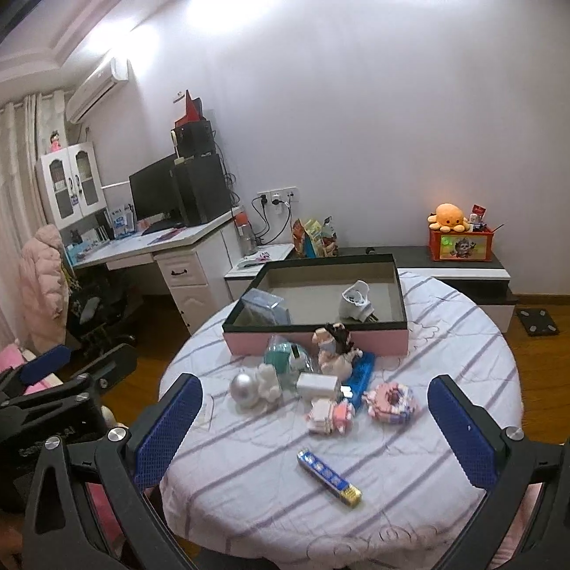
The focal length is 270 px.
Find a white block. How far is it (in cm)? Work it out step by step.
Location: (315, 384)
Endpoints: (295, 386), (341, 389)
Apparent size = sqrt((341 - 295)^2 + (389 - 386)^2) = 46 px
Physical size ≈ 5.6 cm
Depth = focal length * physical size / apparent size = 270 * 5.6 / 46 = 32.9 cm
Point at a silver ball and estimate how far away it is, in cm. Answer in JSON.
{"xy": [244, 388], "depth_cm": 32.8}
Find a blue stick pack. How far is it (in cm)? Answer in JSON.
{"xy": [329, 479], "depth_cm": 22.4}
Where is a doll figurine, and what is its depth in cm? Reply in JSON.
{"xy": [336, 347], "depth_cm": 35.0}
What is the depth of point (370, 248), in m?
1.418
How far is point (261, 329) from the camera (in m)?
0.395
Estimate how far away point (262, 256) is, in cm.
150.2
